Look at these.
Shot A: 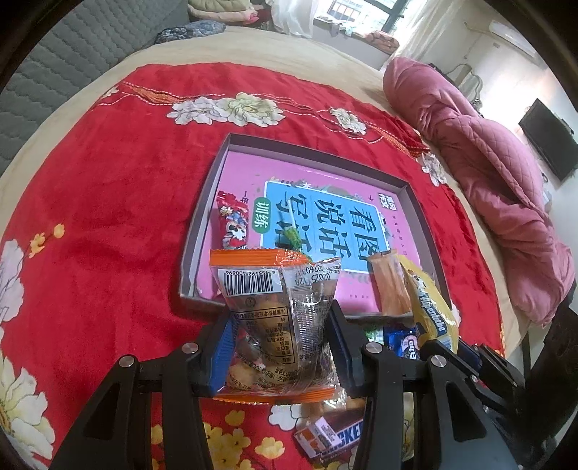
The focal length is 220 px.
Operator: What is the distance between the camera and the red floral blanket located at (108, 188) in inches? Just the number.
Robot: 7.7
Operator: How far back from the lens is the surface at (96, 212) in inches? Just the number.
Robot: 7.0
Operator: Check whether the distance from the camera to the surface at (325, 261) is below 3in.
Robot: no
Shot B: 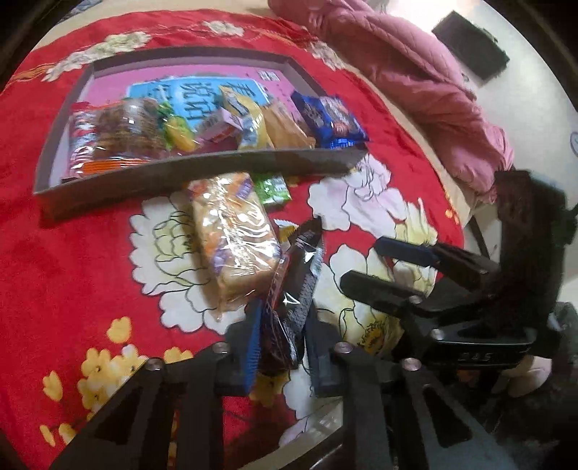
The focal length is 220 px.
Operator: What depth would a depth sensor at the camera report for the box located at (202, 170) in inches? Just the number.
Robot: 5.5
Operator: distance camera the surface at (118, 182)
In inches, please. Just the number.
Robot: 4.3
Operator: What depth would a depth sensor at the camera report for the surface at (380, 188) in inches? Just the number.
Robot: 9.7
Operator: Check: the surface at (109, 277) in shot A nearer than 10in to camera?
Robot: yes
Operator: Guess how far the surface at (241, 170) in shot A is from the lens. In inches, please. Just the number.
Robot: 10.6
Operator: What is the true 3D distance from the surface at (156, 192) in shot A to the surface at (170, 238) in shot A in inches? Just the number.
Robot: 2.5
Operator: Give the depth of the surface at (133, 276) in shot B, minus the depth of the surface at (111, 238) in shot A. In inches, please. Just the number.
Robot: -2.3
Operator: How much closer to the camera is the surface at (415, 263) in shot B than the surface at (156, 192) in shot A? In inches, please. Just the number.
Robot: 1.5
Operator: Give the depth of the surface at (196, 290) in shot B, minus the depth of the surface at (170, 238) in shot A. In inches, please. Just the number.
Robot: -2.7
